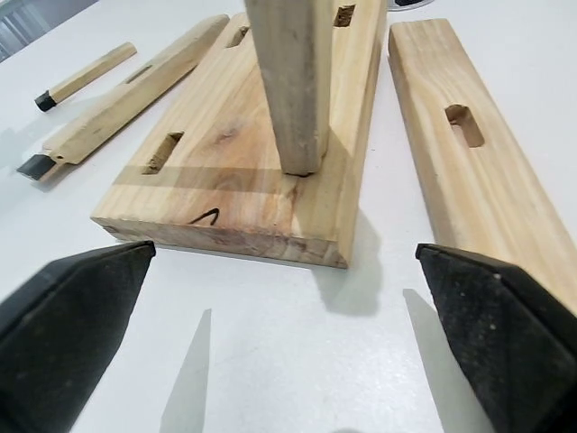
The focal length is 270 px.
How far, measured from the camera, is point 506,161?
0.390 feet

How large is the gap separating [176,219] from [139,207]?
2.8 cm

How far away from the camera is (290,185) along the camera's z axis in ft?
0.405

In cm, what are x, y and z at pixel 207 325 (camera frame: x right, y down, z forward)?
(-3.6, 4.2, 12.5)

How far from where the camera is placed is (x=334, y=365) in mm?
104

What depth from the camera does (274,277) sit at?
13.0 cm

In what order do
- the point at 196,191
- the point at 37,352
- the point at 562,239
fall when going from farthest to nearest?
the point at 196,191
the point at 562,239
the point at 37,352

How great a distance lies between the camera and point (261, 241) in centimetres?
12.1

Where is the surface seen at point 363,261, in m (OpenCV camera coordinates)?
(0.035, 0.013, 0.124)

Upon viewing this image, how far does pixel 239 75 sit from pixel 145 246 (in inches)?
5.94

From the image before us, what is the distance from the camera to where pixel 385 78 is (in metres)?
0.194

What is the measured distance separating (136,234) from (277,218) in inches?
3.66

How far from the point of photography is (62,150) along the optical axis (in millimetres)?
219

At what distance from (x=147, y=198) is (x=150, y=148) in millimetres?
44

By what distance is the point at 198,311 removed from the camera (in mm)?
130

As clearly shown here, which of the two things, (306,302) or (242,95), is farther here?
(242,95)

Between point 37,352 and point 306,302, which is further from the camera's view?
point 306,302

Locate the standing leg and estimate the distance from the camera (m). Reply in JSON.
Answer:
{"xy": [290, 82], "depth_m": 0.087}
